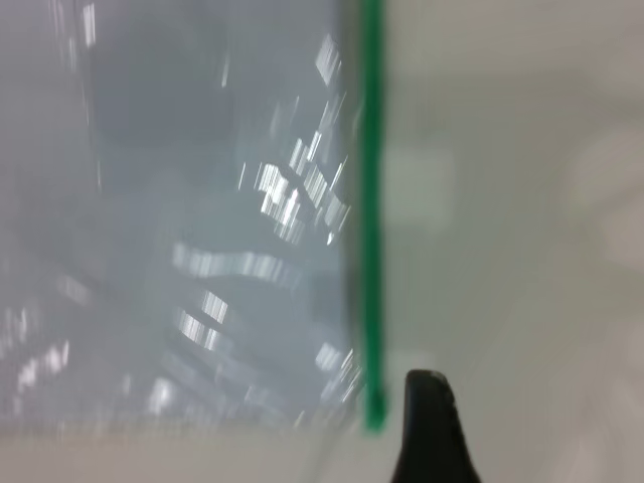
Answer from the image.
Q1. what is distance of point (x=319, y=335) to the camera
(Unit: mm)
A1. 290 millimeters

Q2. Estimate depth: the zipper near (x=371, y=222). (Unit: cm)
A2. 27.7 centimeters

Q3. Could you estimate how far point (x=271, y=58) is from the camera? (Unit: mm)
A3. 261 millimeters

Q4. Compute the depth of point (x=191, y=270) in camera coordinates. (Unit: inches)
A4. 11.2 inches

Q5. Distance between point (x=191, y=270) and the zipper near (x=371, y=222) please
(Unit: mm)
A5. 86 millimeters

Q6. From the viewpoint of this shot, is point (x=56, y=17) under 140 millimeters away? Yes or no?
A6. no

